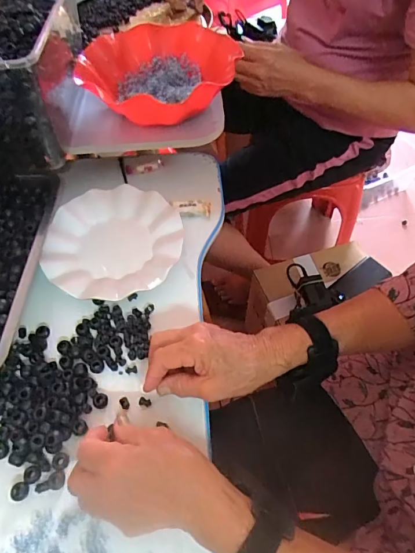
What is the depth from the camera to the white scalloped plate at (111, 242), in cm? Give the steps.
Edges: (43, 243), (183, 243)
Real size across the line of sight ~ 18.6 cm
Apparent size = 183 - 43 = 140 px
Focal length ~ 380 px
Depth = focal length * real size / apparent size = 380 * 18.6 / 140 = 50.5 cm
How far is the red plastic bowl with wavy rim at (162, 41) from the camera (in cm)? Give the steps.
Edges: (74, 79), (235, 71)
Real size across the line of sight ~ 23.2 cm
Apparent size = sqrt((235 - 74)**2 + (79 - 71)**2) = 161 px
Depth = focal length * real size / apparent size = 380 * 23.2 / 161 = 54.8 cm
